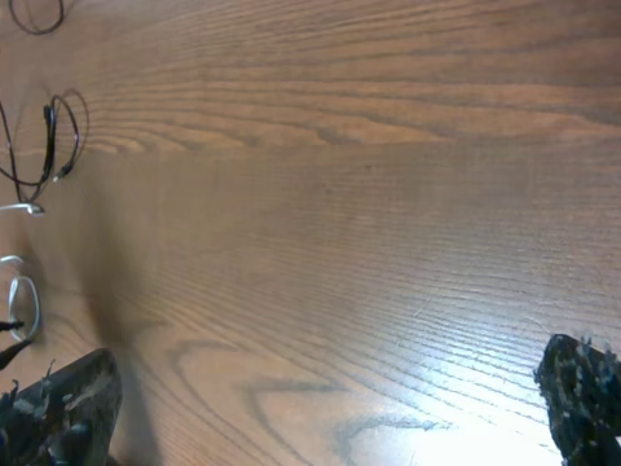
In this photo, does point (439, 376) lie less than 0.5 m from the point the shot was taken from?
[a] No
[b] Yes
[b] Yes
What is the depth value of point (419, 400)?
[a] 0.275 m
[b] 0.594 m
[a] 0.275 m
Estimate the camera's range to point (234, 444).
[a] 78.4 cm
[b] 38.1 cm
[b] 38.1 cm
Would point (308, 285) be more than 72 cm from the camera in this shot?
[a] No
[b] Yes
[a] No
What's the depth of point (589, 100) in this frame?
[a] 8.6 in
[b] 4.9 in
[a] 8.6 in
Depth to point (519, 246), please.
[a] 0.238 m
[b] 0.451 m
[a] 0.238 m
